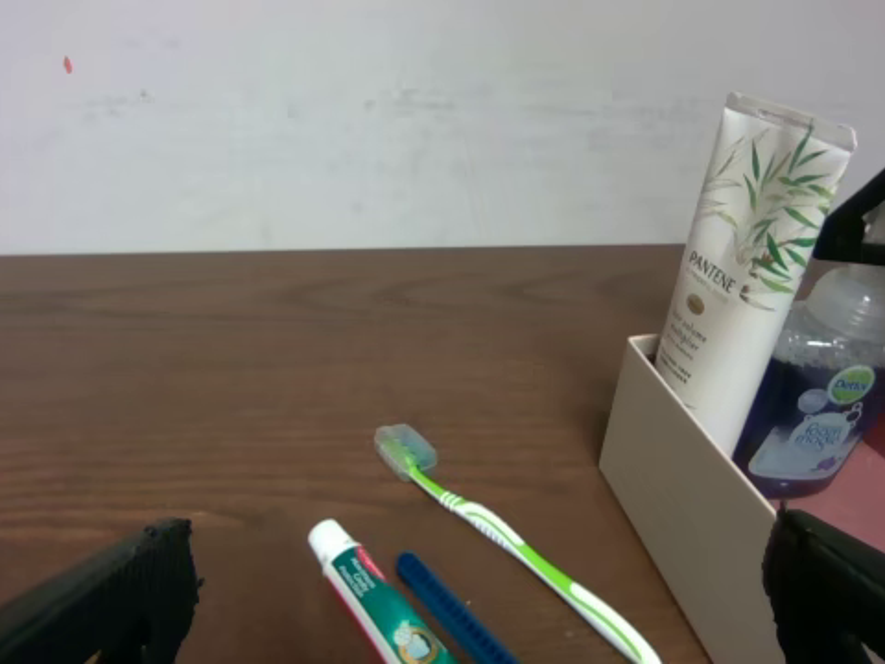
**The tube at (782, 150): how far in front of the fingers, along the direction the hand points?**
0.166 m

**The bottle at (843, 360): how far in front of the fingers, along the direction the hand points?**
0.186 m

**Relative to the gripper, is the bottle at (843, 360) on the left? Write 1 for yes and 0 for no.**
0

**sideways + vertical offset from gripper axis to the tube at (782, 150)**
0.120 m right / 0.035 m up

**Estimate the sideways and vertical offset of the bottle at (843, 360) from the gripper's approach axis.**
0.184 m right / 0.068 m down

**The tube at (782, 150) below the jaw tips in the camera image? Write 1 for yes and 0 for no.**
0

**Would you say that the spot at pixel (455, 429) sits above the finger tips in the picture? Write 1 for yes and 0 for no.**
1

